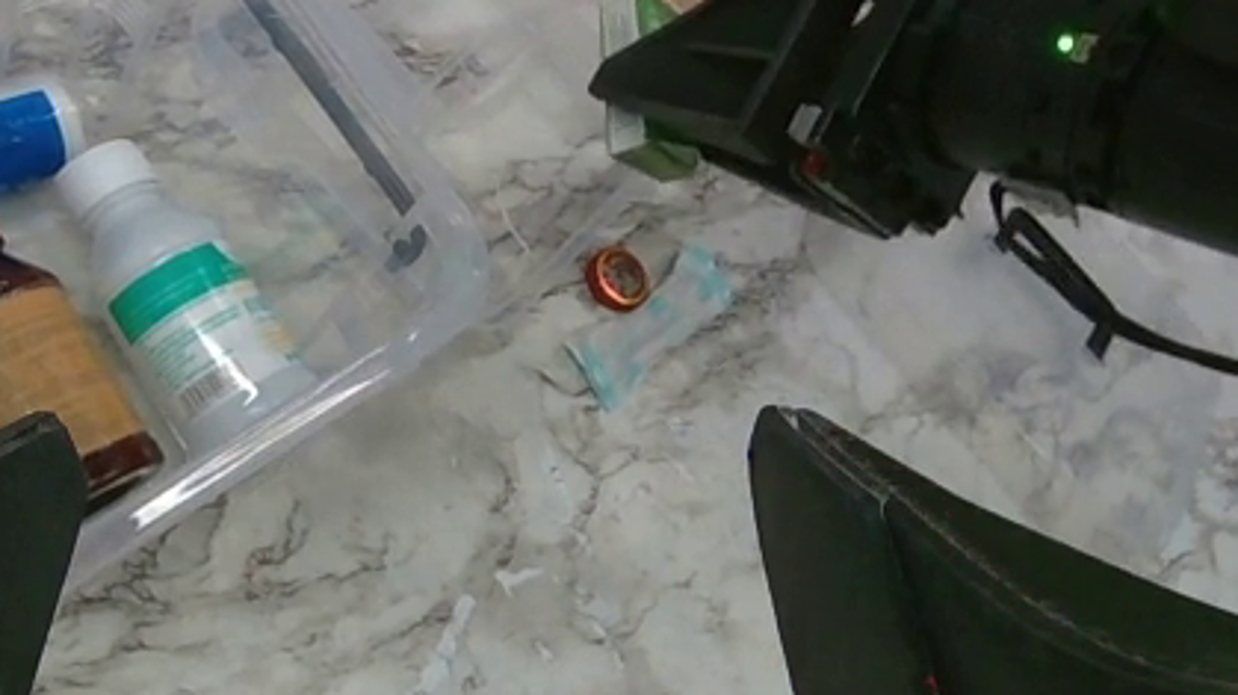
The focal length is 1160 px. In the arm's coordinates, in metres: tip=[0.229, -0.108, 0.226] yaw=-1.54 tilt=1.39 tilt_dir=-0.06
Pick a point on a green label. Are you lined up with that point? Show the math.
Green label: at (199, 273)
Going straight down, the gripper lands at: (106, 692)
Gap right in the picture ≈ 0.002 m
Gap up in the picture ≈ 0.109 m
Picture right, in the arm's axes = (cos(yaw), sin(yaw)) = (cos(-1.54), sin(-1.54)) = (0.031, -1.000)
Picture up, in the arm's axes = (-sin(yaw), cos(yaw)) = (1.000, 0.031)
Move = gap right × picture right + gap up × picture up = 0.002 × (0.031, -1.000) + 0.109 × (1.000, 0.031) = (0.109, 0.001) m
Goal = tip + move = (0.229, -0.108) + (0.109, 0.001) = (0.338, -0.107) m
Length of the move = √(0.109² + 0.001²) = 0.109 m
Lined up (within 0.02 m)? 0.109 ≥ 0.02, so no
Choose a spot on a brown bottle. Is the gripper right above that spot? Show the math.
Brown bottle: at (1, 347)
Going straight down, the gripper lands at: (106, 692)
Gap right in the picture ≈ -0.046 m
Gap up in the picture ≈ 0.077 m
Picture right, in the arm's axes = (cos(yaw), sin(yaw)) = (cos(-1.54), sin(-1.54)) = (0.031, -1.000)
Picture up, in the arm's axes = (-sin(yaw), cos(yaw)) = (1.000, 0.031)
Move = gap right × picture right + gap up × picture up = -0.046 × (0.031, -1.000) + 0.077 × (1.000, 0.031) = (0.076, 0.048) m
Goal = tip + move = (0.229, -0.108) + (0.076, 0.048) = (0.305, -0.060) m
Length of the move = √(0.076² + 0.048²) = 0.090 m
Lined up (within 0.02 m)? 0.090 ≥ 0.02, so no
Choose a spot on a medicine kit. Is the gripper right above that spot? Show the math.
Medicine kit: at (285, 164)
Going straight down, the gripper lands at: (106, 692)
Gap right in the picture ≈ 0.038 m
Gap up in the picture ≈ 0.185 m
Picture right, in the arm's axes = (cos(yaw), sin(yaw)) = (cos(-1.54), sin(-1.54)) = (0.031, -1.000)
Picture up, in the arm's axes = (-sin(yaw), cos(yaw)) = (1.000, 0.031)
Move = gap right × picture right + gap up × picture up = 0.038 × (0.031, -1.000) + 0.185 × (1.000, 0.031) = (0.186, -0.032) m
Goal = tip + move = (0.229, -0.108) + (0.186, -0.032) = (0.415, -0.140) m
Length of the move = √(0.186² + (-0.032)²) = 0.189 m
Lined up (within 0.02 m)? 0.189 ≥ 0.02, so no
